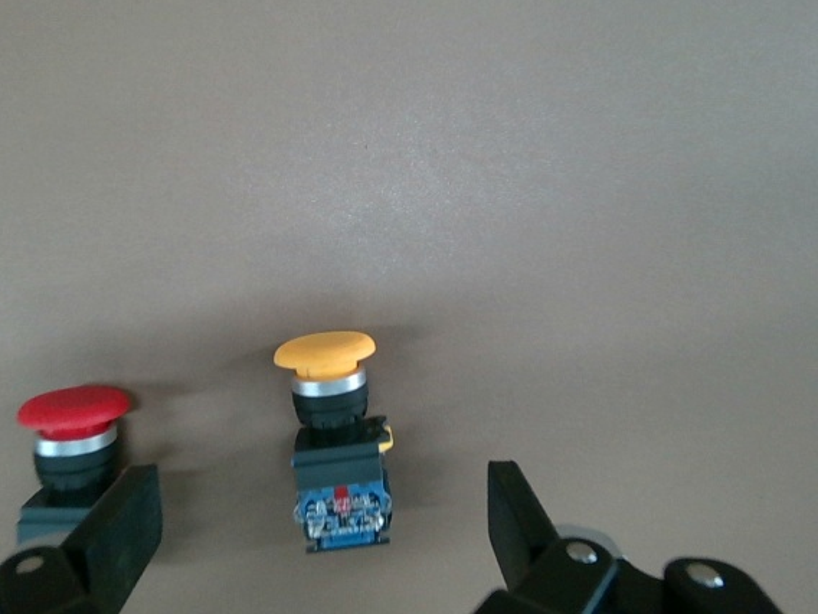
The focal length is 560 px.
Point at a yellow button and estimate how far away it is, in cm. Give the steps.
Position in the image: (330, 355)
Opposite edges: (275, 356), (369, 356)
Apparent span = 369 - 275 = 94 px
Actual span: about 3.7 cm
Depth = focal length * actual span / apparent span = 560 * 3.7 / 94 = 22.0 cm
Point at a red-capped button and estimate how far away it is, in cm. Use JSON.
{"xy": [74, 412], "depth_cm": 21.3}
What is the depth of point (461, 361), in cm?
23.9
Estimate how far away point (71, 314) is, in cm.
23.5
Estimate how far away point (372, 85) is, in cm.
23.5
